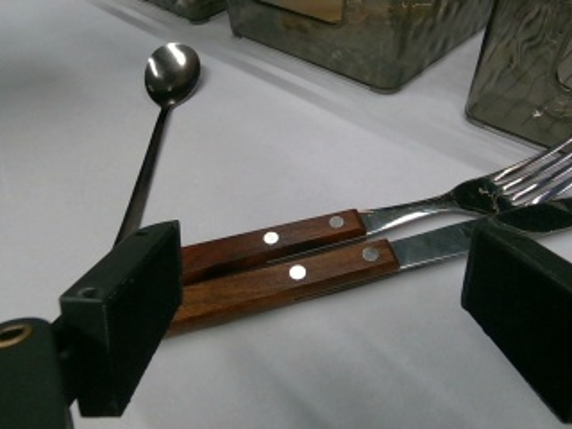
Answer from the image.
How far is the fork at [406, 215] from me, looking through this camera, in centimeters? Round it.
about 16 centimeters
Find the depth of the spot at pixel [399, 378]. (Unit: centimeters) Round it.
about 12 centimeters
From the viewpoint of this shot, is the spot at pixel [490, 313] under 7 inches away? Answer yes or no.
yes
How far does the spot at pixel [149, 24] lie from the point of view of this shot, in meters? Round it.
about 0.33 meters
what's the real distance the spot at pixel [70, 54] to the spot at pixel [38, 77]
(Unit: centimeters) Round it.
about 4 centimeters
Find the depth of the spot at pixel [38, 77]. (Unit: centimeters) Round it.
about 29 centimeters
